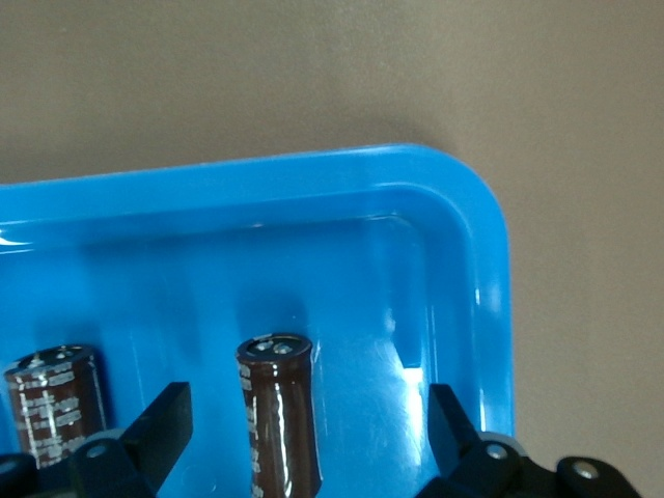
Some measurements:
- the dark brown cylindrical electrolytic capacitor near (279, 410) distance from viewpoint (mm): 141
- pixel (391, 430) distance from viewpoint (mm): 175
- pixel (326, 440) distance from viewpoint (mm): 177
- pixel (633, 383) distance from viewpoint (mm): 170
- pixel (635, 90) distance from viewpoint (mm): 153
